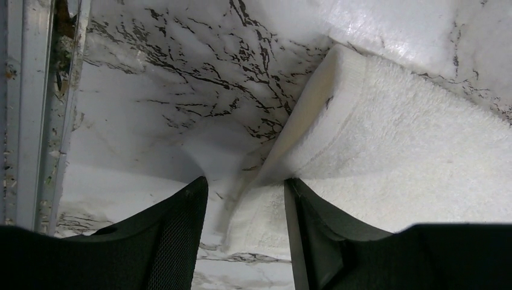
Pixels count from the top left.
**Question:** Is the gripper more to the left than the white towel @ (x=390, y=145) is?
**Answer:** Yes.

